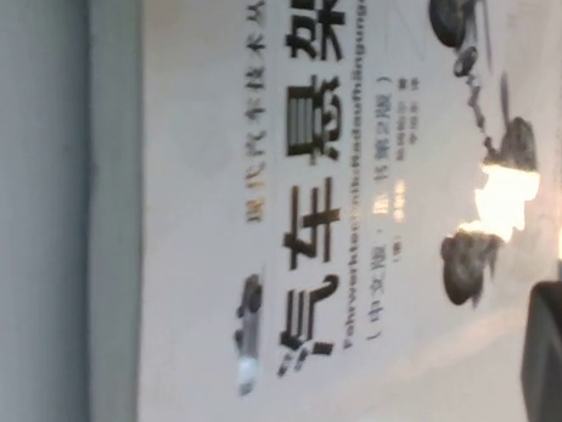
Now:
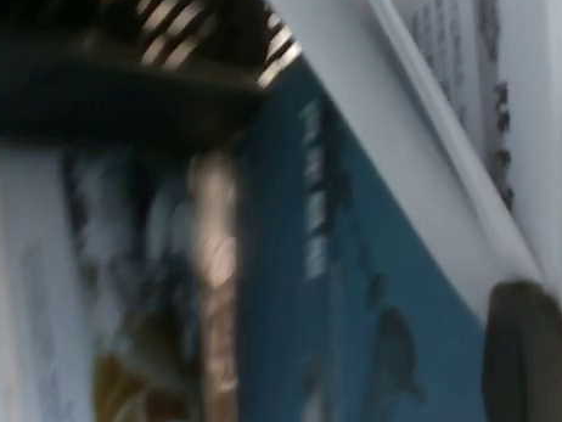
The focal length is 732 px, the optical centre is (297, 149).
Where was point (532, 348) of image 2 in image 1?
on the gripper
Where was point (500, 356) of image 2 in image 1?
on the gripper
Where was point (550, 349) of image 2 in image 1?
on the gripper
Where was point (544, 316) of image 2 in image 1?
on the gripper
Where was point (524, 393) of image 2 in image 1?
on the gripper
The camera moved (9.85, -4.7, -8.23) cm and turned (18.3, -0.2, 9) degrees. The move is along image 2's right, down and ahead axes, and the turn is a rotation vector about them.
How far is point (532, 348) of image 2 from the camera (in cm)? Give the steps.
In image 1: it moves with the camera, so can't triangulate
Depth by eye ≈ 8.8 cm
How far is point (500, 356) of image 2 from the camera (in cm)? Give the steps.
In image 1: it moves with the camera, so can't triangulate
Depth by eye ≈ 9.9 cm
